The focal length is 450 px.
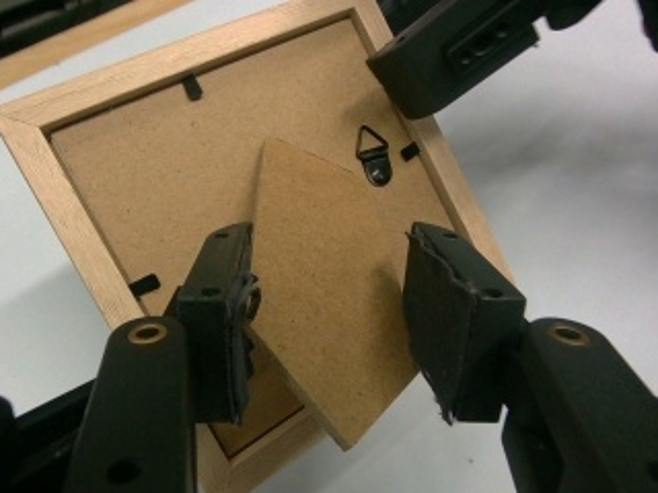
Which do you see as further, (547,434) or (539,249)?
(539,249)

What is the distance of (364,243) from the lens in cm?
10.4

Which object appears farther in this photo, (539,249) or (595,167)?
(595,167)

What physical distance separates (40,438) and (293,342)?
0.139ft

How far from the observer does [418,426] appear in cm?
15.0

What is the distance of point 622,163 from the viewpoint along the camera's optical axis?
0.232m

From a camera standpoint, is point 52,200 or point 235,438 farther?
point 235,438

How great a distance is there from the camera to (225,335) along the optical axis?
2.71 inches

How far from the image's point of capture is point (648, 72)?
281 millimetres

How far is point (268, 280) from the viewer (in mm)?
86

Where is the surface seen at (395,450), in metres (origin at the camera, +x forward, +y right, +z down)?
(0.145, 0.021, 0.066)

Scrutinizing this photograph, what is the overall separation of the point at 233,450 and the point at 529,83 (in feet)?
0.867

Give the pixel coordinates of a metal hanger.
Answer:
[373,155]

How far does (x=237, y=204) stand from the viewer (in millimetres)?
117

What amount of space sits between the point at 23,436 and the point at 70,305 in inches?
5.45

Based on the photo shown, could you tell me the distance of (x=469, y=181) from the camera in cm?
22.4

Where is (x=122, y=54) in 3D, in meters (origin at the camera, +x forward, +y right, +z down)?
(0.313, -0.152, -0.142)

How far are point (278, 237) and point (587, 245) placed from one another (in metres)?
0.160
